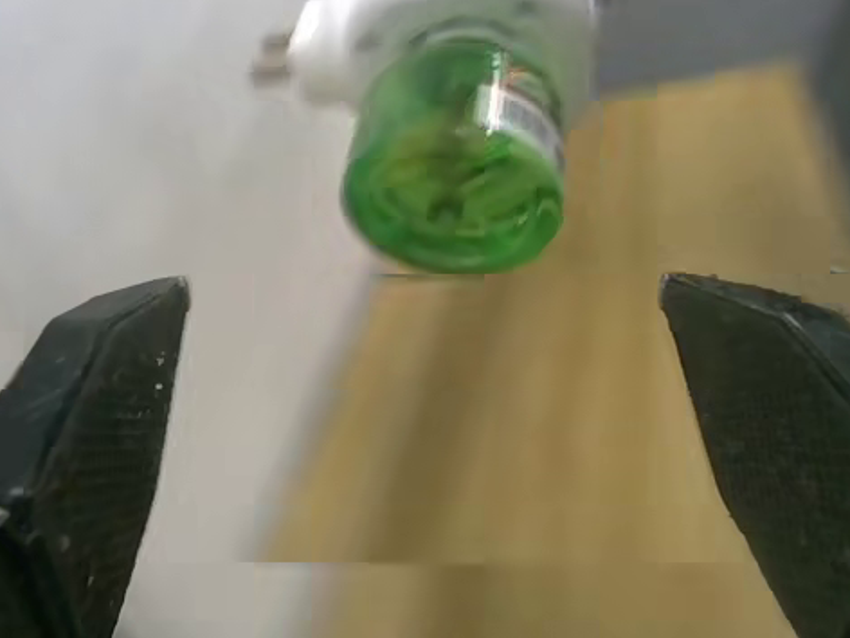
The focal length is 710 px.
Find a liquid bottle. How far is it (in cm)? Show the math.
Position in the image: (452, 170)
Opposite edges: (452, 42), (452, 273)
Apparent span = 273 - 42 = 231 px
Physical span ≈ 4.6 cm
Depth = focal length · physical span / apparent span = 710 · 4.6 / 231 = 14.1 cm
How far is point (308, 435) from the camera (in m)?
0.401
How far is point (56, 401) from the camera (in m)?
0.066
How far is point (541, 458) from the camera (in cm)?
32.2
